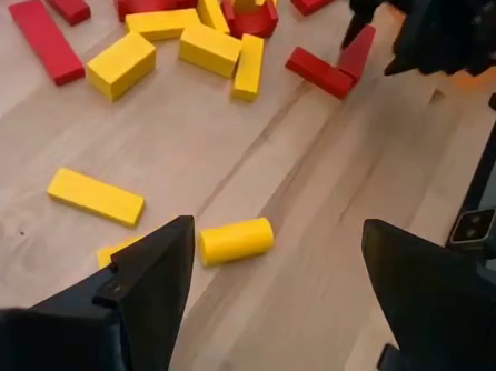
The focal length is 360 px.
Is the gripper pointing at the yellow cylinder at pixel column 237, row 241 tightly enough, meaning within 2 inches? no
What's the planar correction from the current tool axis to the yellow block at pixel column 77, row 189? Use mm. 150 millimeters left and 59 millimeters down
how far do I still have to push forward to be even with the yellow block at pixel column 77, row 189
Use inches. 7.1 inches
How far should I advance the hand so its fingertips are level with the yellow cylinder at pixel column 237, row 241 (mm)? 171 millimeters
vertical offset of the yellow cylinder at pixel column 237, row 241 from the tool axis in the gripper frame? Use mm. 102 millimeters down
